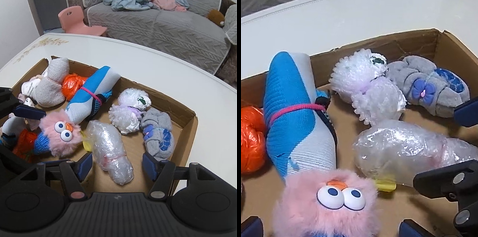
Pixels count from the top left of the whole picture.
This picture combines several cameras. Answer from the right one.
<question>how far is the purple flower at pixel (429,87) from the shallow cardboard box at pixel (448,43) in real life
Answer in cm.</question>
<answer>5.9 cm</answer>
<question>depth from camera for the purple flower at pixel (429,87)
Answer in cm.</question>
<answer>20.9 cm</answer>
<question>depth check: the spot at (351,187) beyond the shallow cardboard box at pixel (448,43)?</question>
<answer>no</answer>
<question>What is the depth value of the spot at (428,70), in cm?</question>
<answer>21.7 cm</answer>
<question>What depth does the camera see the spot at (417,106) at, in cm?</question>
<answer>23.6 cm</answer>
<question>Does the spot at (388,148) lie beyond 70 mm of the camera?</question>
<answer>yes</answer>
